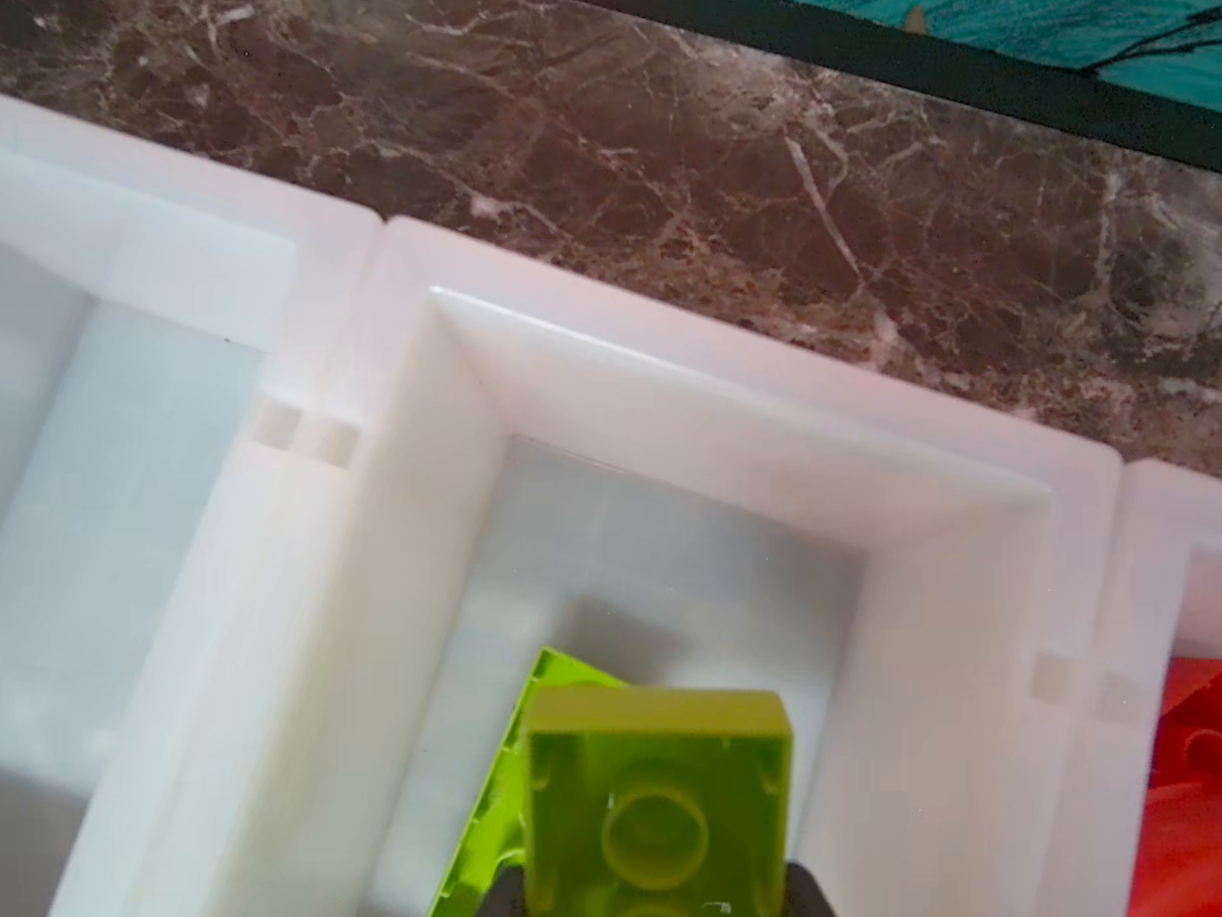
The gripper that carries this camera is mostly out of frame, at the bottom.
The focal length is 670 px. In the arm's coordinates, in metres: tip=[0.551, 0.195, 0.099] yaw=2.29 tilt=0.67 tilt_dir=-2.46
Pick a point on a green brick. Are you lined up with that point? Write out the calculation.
Green brick: at (490, 847)
Going straight down, the gripper lands at: (648, 894)
Offset right in the picture ≈ -0.034 m
Offset up in the picture ≈ -0.009 m (measured parallel to the ground, though from here the point appears above the landing spot)
Picture right, in the arm's axes = (cos(yaw), sin(yaw)) = (cos(2.29), sin(2.29)) = (-0.659, 0.752)
Picture up, in the arm's axes = (-sin(yaw), cos(yaw)) = (-0.752, -0.659)
Move = offset right × picture right + offset up × picture up = -0.034 × (-0.659, 0.752) + (-0.009) × (-0.752, -0.659) = (0.029, -0.020) m
New position = tip + move = (0.551, 0.195) + (0.029, -0.020) = (0.580, 0.175) m
Length of the move = √(0.029² + (-0.020)²) = 0.035 m
Lined up (within 0.02 m)? 0.035 ≥ 0.02, so no
